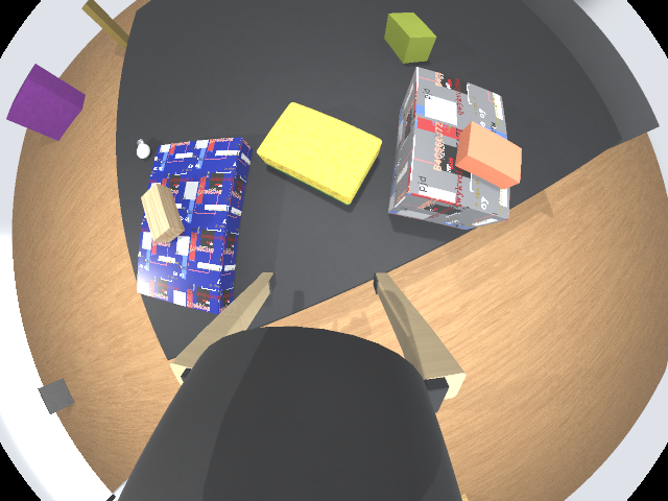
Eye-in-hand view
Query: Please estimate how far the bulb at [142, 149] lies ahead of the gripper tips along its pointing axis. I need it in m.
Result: Approx. 0.139 metres.
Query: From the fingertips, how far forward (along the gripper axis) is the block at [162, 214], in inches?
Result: About 2.2 inches.
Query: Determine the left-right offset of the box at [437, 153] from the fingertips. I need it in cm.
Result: 9.2 centimetres right, approximately.
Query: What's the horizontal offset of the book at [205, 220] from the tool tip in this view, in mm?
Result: I'd say 137 millimetres left.
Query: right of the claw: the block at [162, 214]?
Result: No.
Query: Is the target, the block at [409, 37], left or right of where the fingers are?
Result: Right, I think.
